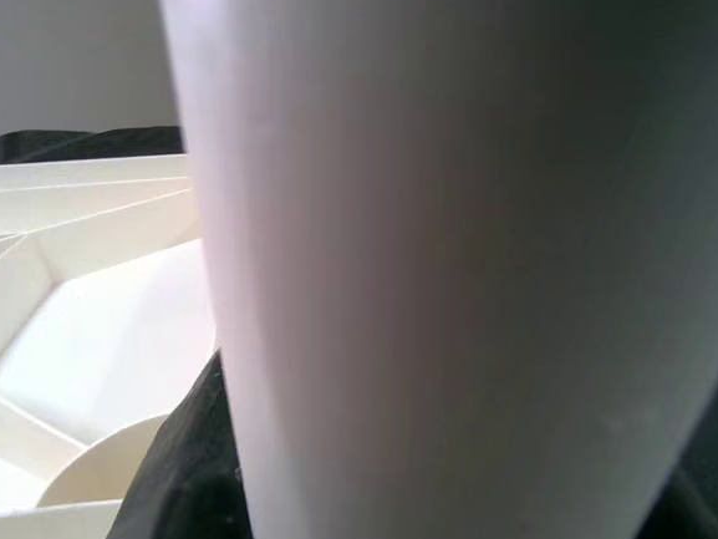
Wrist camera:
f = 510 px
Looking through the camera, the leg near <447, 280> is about 4.7cm away.
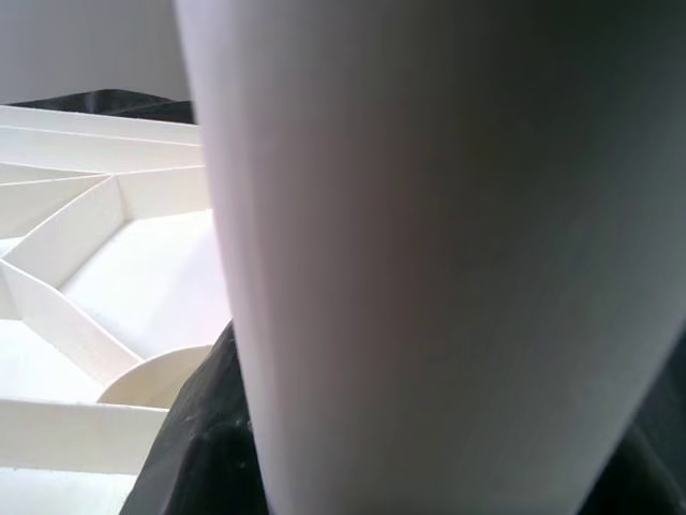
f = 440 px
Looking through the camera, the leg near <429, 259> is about 4.7cm away.
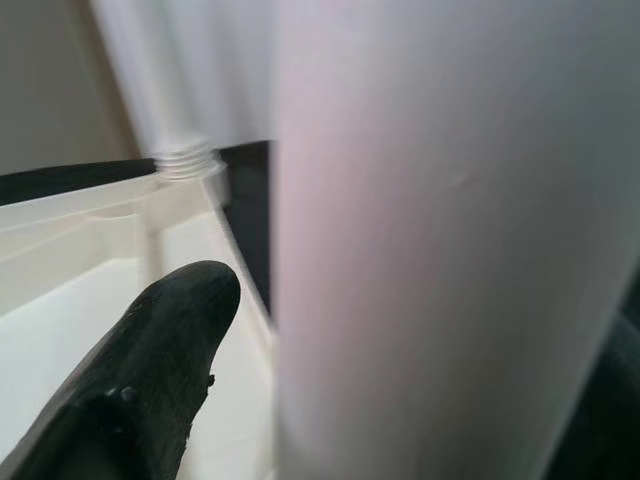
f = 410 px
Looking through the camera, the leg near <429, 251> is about 6.2cm away.
